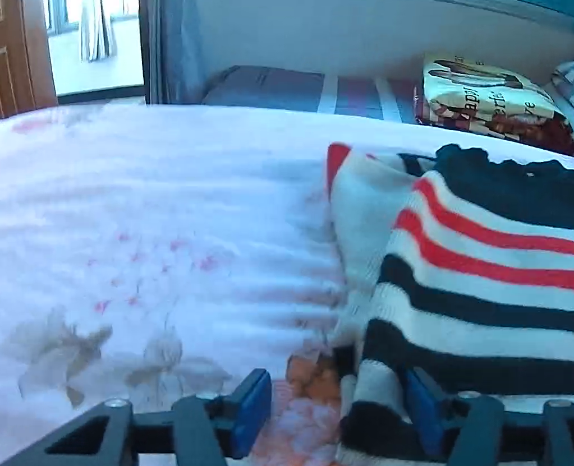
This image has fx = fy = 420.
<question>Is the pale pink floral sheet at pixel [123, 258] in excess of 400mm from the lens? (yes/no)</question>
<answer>no</answer>
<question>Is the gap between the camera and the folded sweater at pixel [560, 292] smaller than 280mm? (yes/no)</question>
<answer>yes</answer>
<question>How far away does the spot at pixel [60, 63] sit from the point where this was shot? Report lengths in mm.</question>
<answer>2995mm</answer>
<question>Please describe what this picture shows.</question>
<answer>A striped garment in white, red and black lies on a pale floral sheet, with dark gripper fingers along the bottom edge and a patterned cushion-like item bearing printed lettering in the background.</answer>
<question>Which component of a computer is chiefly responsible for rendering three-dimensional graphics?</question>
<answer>The graphics processing unit (GPU)</answer>
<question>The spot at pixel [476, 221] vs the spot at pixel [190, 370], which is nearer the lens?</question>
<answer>the spot at pixel [190, 370]</answer>
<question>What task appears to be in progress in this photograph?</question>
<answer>Folding or handling a garment</answer>
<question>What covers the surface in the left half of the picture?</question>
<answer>A pale floral sheet</answer>
